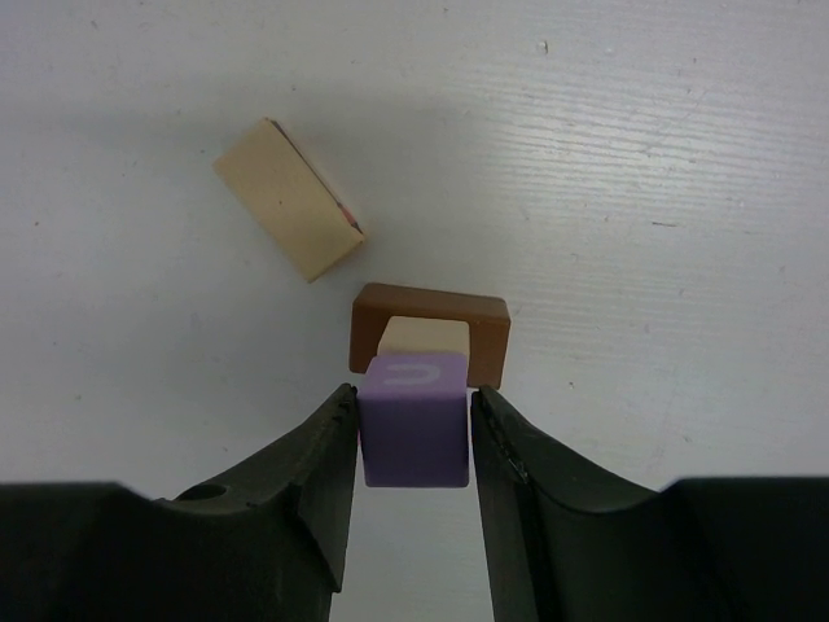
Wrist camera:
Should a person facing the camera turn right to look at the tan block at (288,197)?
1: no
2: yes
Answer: 2
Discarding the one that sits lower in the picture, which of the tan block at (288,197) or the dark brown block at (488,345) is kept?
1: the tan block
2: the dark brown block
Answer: 1
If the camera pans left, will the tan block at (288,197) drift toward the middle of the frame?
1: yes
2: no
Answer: 1
